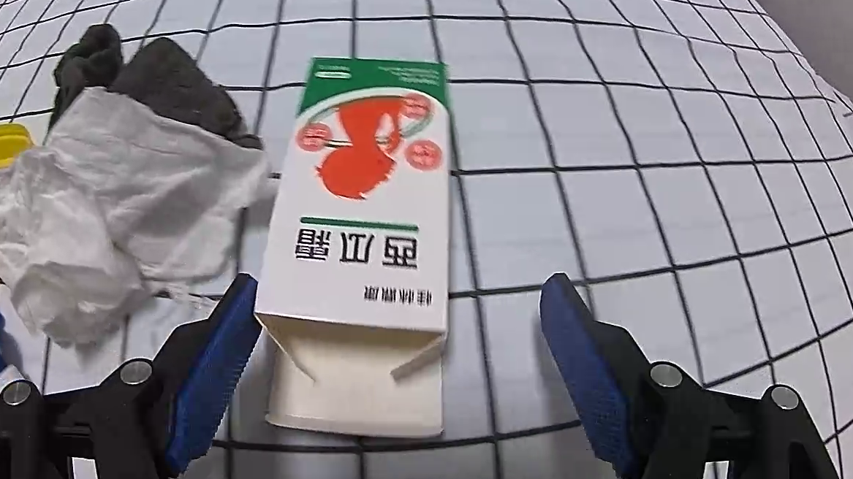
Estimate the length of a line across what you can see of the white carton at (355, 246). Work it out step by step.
Real size ≈ 4.8 cm
Edges: (267, 243), (447, 250)
Apparent size = √((447 - 267)² + (250 - 243)²) = 180 px
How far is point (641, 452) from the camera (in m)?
0.055
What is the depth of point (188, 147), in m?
0.128
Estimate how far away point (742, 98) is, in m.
0.203
